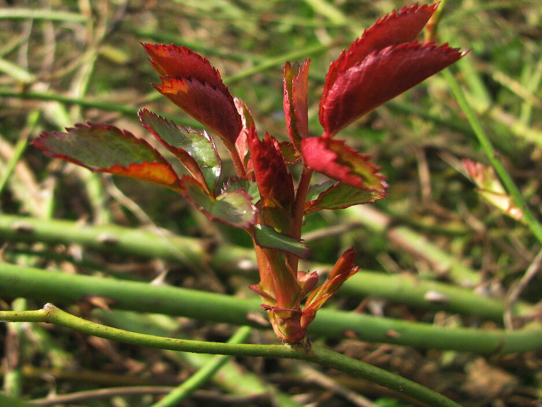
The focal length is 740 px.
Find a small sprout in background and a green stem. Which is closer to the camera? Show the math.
Small sprout in background: pixel (491, 188), depth: about 16.2 cm
Green stem: pixel (11, 162), depth: about 20.3 cm
Comparison: 16.2 < 20.3
Answer: small sprout in background
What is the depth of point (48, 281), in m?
0.157
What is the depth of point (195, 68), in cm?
11.5
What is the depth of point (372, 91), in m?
0.109
